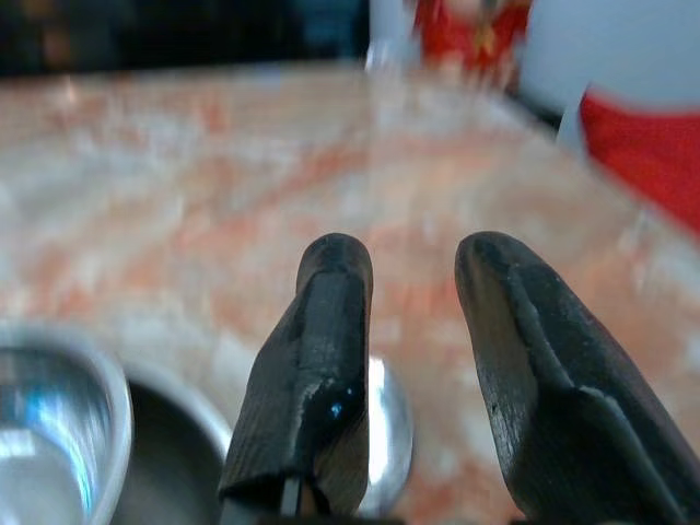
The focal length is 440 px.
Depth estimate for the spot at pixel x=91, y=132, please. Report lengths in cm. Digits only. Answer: 50.7
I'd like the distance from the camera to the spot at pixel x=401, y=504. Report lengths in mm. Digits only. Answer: 160
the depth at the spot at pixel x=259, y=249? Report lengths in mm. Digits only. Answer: 300
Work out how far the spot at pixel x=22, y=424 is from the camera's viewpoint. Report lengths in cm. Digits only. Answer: 15.8
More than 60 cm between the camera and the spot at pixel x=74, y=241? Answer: No
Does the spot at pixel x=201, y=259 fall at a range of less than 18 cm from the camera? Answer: No
